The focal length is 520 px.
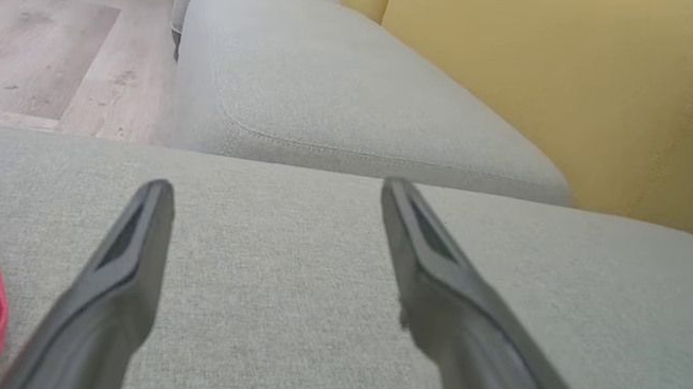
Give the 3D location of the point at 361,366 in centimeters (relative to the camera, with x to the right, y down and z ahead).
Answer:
(0.7, 8.7, 27.3)

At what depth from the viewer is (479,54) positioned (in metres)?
1.163

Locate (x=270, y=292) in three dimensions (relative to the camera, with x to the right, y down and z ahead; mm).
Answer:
(-44, 55, 297)

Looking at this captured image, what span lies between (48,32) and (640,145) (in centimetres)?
169.4

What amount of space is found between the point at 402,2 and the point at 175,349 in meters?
1.502

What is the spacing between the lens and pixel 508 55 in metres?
1.076

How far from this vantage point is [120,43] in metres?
1.718

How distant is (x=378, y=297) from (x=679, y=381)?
201 millimetres

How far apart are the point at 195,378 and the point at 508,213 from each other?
14.89 inches

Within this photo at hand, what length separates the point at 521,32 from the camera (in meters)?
1.052

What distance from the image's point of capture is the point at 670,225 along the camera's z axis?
2.701 ft

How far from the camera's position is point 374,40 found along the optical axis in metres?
1.176

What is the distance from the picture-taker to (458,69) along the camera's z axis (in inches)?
48.37

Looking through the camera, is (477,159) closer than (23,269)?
No

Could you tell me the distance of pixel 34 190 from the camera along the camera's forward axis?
0.306m

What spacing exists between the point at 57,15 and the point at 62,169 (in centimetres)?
180.5

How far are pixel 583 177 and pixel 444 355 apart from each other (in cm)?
86.2

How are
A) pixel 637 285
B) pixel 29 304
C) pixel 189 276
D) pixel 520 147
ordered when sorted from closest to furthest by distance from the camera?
pixel 29 304
pixel 189 276
pixel 637 285
pixel 520 147

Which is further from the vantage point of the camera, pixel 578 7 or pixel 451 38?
pixel 451 38

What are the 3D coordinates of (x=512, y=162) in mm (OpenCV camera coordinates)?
(235, -47, 781)

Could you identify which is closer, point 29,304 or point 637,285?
point 29,304

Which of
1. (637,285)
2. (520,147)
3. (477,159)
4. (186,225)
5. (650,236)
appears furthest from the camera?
(520,147)

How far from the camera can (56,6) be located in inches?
73.11
